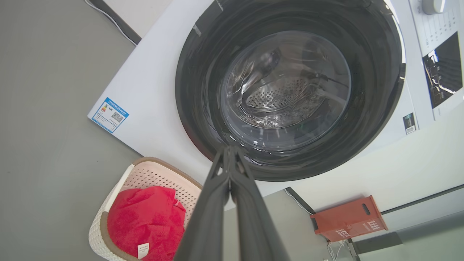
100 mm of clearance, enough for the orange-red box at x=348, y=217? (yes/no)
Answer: no
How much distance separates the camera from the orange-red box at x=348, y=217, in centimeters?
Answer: 127.7 cm
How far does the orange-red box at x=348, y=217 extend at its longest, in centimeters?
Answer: 47.8 cm
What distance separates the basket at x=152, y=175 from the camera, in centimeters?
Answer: 46.9 cm
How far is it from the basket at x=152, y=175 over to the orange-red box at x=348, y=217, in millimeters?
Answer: 1457 mm
